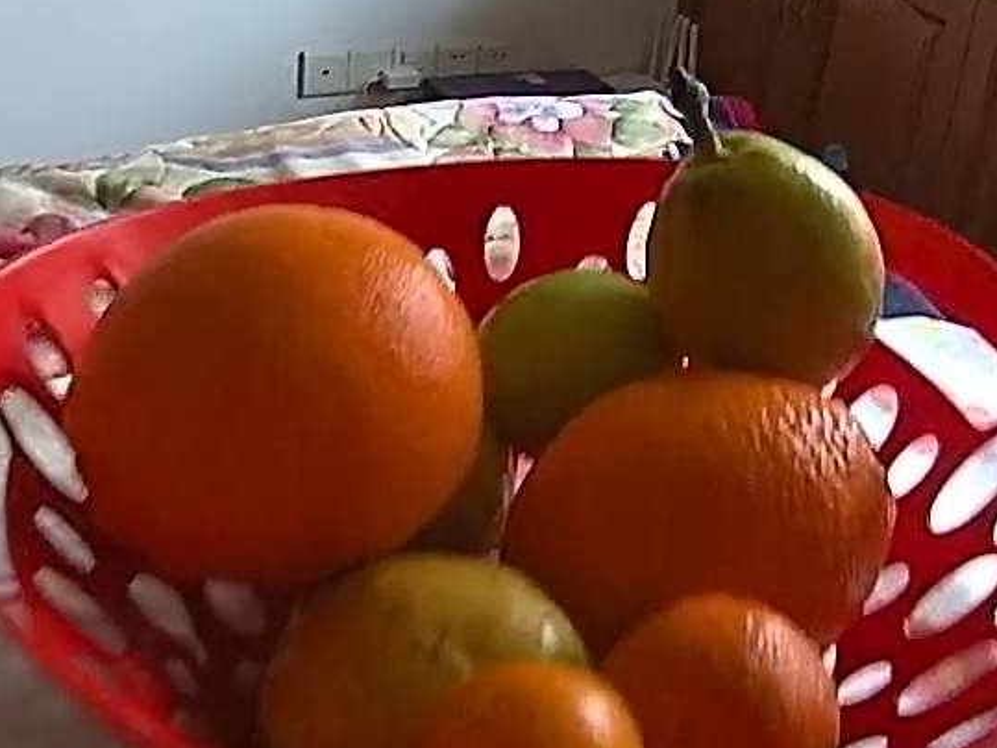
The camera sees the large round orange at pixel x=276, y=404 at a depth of eight inches.
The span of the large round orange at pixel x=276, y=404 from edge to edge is three inches.
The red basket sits nine inches from the camera.
